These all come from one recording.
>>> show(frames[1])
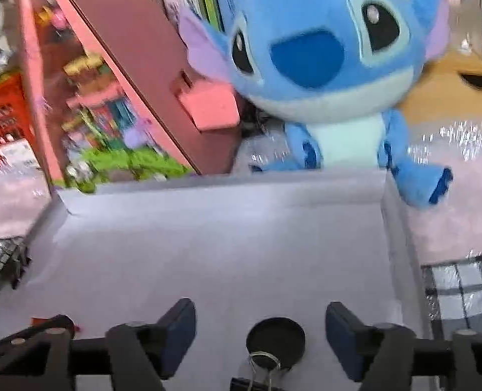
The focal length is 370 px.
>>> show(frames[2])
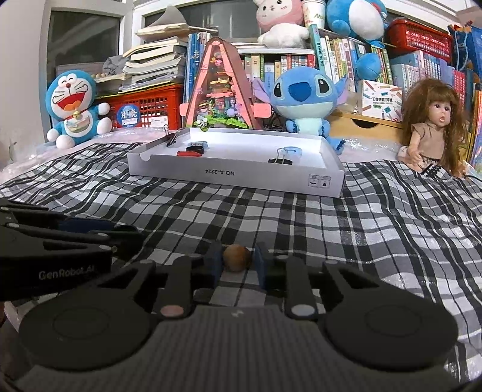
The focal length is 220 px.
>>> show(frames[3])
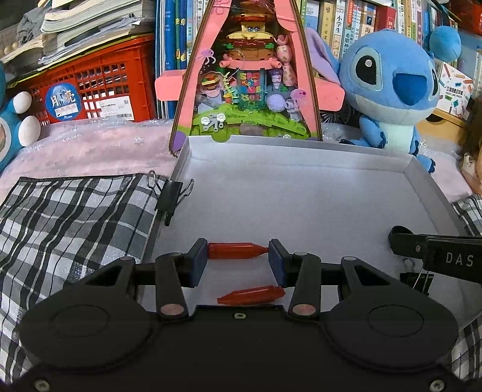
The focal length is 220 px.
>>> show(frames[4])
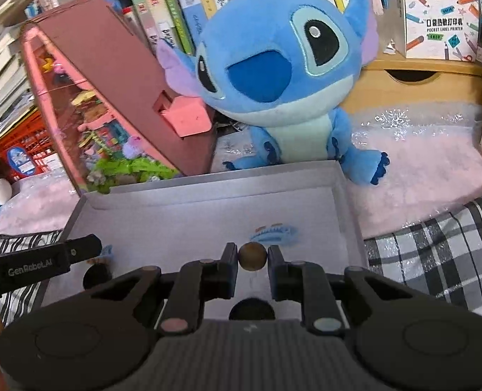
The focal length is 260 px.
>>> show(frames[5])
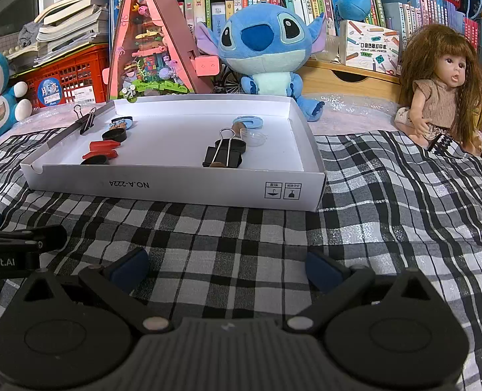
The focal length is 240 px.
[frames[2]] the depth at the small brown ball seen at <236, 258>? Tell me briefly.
Close to 138 millimeters.
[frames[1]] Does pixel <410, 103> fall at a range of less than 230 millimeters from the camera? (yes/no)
No
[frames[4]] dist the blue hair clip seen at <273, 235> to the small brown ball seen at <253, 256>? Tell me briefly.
Straight line: 80 millimeters.
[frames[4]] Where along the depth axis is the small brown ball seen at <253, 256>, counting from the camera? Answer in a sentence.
That's 130 millimeters.
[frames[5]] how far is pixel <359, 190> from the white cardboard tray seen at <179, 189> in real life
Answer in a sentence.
I get 149 millimeters.
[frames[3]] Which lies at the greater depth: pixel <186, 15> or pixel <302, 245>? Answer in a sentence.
It would be pixel <186, 15>.
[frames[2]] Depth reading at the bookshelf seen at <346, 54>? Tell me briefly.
Approximately 474 millimeters.
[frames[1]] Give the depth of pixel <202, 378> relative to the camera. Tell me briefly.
Around 190 millimeters.
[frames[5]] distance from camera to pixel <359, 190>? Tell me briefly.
Maybe 198 millimeters.
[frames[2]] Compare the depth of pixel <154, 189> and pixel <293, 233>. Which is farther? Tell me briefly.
Pixel <154, 189>, I'd say.
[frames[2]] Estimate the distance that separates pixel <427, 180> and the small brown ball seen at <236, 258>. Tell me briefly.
Approximately 392 millimeters.
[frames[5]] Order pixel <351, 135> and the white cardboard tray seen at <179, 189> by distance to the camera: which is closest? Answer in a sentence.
The white cardboard tray seen at <179, 189> is closer.
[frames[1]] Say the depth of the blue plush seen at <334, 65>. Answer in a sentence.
I'd estimate 213 millimeters.
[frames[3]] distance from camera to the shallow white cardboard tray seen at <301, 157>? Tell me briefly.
Looks like 238 millimeters.
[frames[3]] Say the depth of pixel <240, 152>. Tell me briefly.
237 millimeters or so.
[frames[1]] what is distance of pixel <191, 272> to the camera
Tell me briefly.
Roughly 252 millimeters from the viewpoint.
